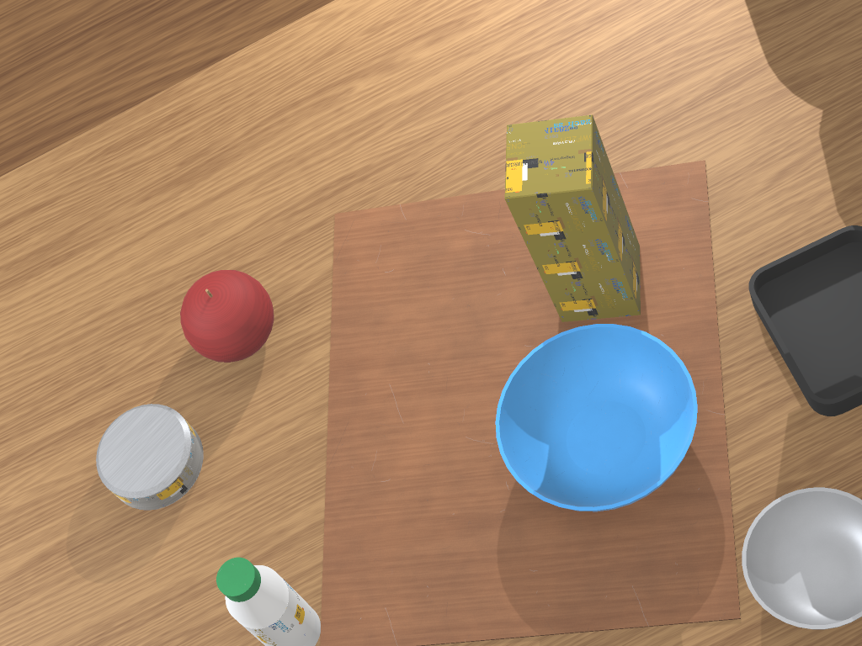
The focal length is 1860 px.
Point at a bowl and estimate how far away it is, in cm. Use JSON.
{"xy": [596, 417], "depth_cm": 147.1}
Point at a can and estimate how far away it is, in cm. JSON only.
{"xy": [150, 457], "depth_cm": 153.3}
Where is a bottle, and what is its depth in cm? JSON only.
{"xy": [267, 605], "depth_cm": 137.2}
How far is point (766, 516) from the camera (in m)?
1.375
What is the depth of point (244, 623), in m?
1.383
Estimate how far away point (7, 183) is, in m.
1.757
